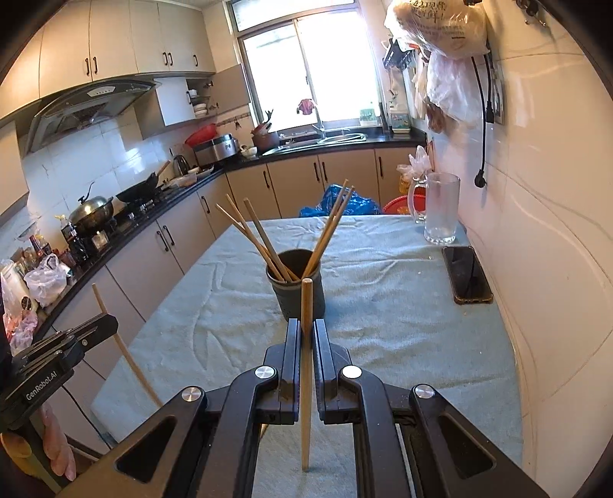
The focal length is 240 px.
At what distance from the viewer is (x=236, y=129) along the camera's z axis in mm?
1882

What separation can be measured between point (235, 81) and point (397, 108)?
1.420 meters

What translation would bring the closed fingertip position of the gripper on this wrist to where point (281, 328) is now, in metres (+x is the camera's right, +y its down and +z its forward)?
(-0.036, 0.070, 0.252)

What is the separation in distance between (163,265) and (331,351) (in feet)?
4.245

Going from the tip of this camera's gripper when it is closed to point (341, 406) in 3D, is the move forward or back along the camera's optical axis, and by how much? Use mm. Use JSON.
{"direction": "back", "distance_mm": 64}

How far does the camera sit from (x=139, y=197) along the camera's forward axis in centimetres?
117.0

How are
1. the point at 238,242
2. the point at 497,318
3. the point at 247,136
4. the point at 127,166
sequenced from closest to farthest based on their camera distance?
1. the point at 497,318
2. the point at 238,242
3. the point at 127,166
4. the point at 247,136

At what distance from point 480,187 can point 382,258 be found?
0.460 meters

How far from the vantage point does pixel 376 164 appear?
4.376 ft

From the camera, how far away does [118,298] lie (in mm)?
842

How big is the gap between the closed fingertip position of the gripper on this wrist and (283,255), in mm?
252

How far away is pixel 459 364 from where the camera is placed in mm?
252

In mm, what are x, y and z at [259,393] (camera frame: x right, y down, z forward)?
(-14, 43, 69)

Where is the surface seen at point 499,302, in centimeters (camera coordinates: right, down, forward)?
(54.1, 10.3, 47.0)

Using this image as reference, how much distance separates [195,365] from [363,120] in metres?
2.006

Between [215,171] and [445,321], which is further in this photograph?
[215,171]

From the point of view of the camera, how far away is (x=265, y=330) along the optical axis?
0.384m

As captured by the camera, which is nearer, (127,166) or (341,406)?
(341,406)

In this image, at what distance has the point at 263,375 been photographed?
75 millimetres

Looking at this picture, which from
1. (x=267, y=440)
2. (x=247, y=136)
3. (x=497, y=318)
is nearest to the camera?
(x=267, y=440)

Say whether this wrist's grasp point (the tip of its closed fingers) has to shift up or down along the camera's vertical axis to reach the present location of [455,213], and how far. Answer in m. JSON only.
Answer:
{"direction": "up", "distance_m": 0.149}

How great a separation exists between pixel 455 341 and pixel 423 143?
1.328m

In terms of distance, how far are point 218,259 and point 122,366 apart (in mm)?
373

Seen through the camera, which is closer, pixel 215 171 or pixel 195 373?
pixel 195 373

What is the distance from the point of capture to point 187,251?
131.3cm

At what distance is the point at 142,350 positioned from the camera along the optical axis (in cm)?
37.8

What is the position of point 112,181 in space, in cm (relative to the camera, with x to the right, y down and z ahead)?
(-131.1, -57.5, 116.0)
